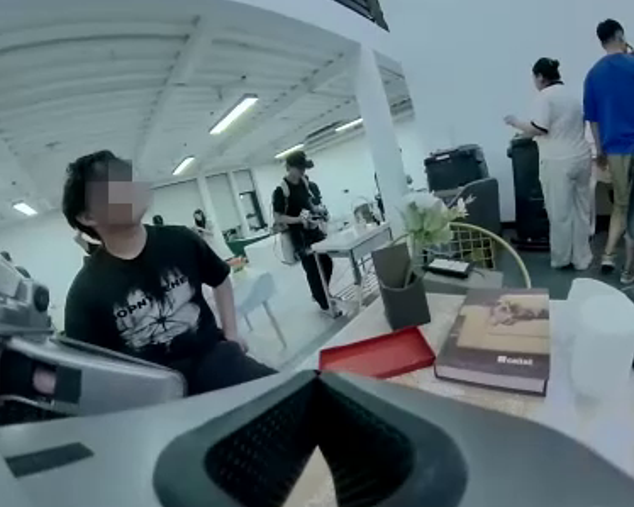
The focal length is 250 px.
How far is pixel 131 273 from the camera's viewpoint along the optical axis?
0.587 m

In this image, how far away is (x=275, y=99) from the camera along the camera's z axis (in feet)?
11.393

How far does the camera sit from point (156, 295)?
62.5 cm

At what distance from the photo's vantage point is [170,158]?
4.200 m

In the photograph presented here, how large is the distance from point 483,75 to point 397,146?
4.226 ft

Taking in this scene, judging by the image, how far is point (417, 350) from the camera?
0.418m

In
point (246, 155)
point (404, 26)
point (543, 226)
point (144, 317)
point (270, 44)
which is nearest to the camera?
point (144, 317)

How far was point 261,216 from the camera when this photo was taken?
495.4 centimetres

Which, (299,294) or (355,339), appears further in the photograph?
(299,294)

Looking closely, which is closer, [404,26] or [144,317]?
[144,317]

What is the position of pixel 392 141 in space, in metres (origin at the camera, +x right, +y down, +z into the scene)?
(0.777, -1.151, 2.425)

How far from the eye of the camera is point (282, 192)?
7.462 feet

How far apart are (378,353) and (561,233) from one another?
1.946 m

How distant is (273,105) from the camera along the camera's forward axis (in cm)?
364.0

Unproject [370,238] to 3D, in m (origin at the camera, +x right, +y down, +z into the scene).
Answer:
(0.476, -0.134, 2.239)

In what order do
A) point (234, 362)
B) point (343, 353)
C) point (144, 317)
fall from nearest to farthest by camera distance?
point (343, 353), point (144, 317), point (234, 362)

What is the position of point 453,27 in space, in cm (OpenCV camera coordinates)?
(154.4, -254.2, 206.8)

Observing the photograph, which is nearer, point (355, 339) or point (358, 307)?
point (355, 339)

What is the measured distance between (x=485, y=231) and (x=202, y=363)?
989 millimetres

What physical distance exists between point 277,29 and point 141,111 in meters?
1.920

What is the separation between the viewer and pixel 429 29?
226.2 centimetres

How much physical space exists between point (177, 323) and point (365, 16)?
12.976ft

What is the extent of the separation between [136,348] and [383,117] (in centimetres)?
271.4
